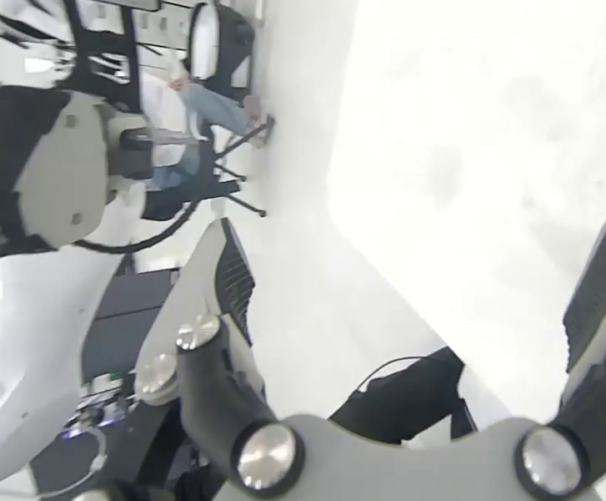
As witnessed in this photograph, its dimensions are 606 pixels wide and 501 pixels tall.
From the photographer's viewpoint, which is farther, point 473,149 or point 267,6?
point 267,6

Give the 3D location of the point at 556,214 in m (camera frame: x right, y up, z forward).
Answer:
(0.165, 0.022, 0.209)

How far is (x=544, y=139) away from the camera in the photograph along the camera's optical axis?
207 mm

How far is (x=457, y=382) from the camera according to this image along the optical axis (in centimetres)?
81.3

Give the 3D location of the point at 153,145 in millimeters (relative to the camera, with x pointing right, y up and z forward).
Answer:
(-75, 58, 224)

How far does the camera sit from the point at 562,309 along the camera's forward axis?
21.7 centimetres

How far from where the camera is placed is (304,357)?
7.931 ft

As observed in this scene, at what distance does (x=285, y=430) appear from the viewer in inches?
2.70

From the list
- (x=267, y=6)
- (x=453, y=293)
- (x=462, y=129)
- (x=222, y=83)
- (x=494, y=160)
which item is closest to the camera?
(x=494, y=160)

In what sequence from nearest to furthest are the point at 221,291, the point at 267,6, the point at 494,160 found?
1. the point at 221,291
2. the point at 494,160
3. the point at 267,6

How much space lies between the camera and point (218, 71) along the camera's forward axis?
8.432ft

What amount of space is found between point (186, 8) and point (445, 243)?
3313 millimetres

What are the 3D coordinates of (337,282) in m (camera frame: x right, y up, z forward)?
(0.191, -0.152, 1.941)

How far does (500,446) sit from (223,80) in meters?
2.87

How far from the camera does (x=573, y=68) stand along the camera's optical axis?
180mm

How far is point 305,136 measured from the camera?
6.852ft

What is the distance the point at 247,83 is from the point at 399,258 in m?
2.74

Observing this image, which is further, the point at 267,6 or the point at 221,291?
the point at 267,6

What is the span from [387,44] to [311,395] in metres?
2.29

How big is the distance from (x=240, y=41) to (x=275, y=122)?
0.62 metres

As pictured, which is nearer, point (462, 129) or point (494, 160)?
point (494, 160)

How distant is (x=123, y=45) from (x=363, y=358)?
67.14 inches

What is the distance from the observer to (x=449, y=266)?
309 mm
